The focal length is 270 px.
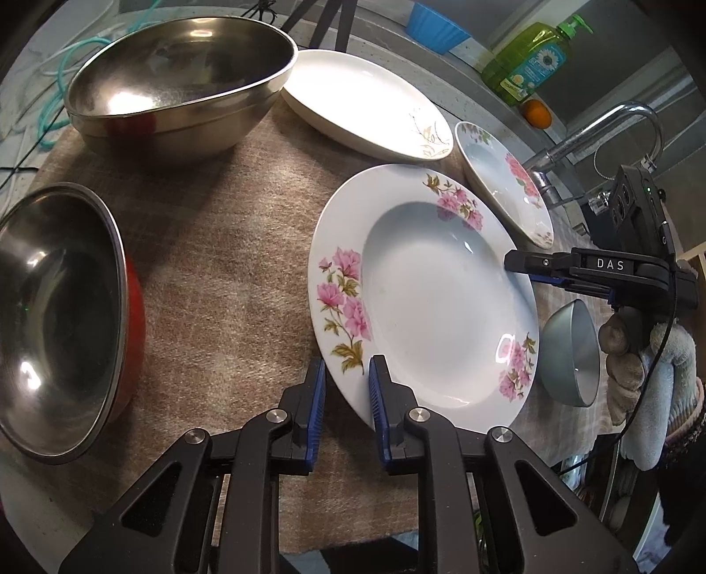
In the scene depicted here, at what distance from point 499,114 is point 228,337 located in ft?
1.874

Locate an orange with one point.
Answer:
(535, 112)

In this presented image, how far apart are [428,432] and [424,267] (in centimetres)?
12.9

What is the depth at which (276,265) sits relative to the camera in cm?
14.7

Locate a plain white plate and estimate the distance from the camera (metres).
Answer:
(366, 102), 0.239 metres

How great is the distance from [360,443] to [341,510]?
4.6cm

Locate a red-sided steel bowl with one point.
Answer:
(58, 318)

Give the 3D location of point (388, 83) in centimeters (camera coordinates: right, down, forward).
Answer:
(4.8, -24.2, 24.2)

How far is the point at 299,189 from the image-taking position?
16.7 cm

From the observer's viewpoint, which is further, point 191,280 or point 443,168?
point 443,168

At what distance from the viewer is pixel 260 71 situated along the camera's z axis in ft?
0.414

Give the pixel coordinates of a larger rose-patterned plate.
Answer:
(503, 186)

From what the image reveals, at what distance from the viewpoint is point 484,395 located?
0.160 m

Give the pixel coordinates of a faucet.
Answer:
[618, 118]

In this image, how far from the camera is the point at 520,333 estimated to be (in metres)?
0.186

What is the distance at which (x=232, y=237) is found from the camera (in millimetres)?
141

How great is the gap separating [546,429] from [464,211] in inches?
10.32

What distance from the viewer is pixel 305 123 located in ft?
0.616

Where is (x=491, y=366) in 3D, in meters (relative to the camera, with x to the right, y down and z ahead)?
(0.105, 0.054, 0.173)

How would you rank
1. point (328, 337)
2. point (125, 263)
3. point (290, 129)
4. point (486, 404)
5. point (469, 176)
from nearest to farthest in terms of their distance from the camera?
point (125, 263), point (328, 337), point (486, 404), point (290, 129), point (469, 176)

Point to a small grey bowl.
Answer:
(573, 353)

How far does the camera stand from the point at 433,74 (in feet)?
1.103

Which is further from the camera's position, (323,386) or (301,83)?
(301,83)
